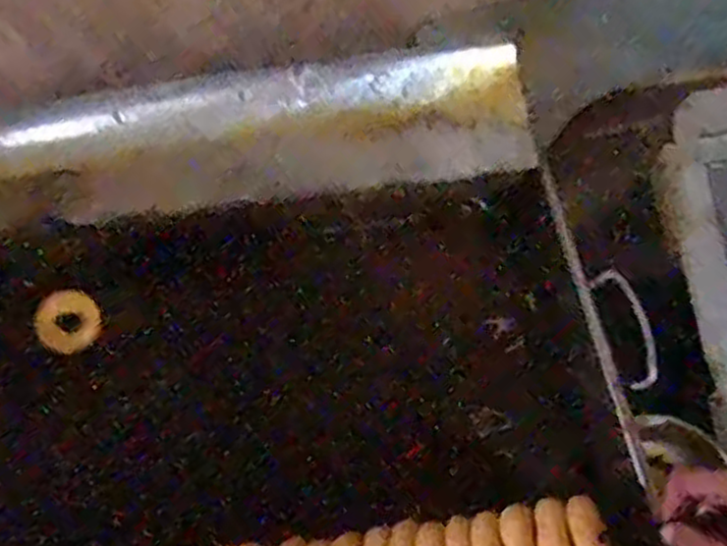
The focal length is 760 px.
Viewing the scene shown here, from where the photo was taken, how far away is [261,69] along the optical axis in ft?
2.723

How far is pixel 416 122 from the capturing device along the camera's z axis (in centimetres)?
85.3

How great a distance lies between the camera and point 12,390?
2.790 feet

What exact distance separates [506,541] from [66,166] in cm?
60.7

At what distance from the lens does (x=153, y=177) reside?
2.869ft

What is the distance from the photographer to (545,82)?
86.6 cm

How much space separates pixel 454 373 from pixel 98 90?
500 millimetres

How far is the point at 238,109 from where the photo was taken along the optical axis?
85.0 cm

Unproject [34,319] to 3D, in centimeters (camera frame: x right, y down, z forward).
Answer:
(-37.6, 5.3, 86.6)

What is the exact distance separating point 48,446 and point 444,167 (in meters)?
0.547

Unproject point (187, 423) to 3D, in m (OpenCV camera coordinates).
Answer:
(-0.203, 0.174, 0.873)

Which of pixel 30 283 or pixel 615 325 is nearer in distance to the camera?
pixel 615 325

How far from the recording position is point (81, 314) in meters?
0.862

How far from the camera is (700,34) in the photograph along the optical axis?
0.836 m

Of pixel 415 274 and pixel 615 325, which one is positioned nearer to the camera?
pixel 615 325

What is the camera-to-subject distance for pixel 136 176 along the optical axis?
2.851ft

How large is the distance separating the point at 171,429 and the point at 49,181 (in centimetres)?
31.2

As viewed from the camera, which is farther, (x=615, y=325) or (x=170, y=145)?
(x=170, y=145)

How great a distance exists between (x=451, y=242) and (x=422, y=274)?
0.051m

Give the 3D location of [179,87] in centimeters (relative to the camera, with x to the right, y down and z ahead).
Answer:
(-20.3, -20.4, 83.2)

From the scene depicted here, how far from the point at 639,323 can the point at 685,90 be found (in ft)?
0.984
